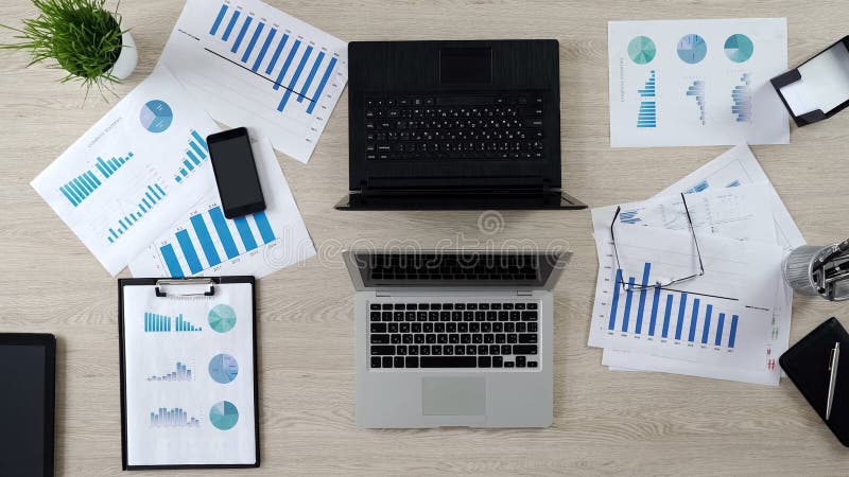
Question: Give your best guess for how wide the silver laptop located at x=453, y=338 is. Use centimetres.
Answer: 32.0

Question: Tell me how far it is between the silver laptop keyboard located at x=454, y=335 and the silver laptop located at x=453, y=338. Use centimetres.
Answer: 0.6

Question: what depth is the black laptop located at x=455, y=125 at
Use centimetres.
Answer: 116.4

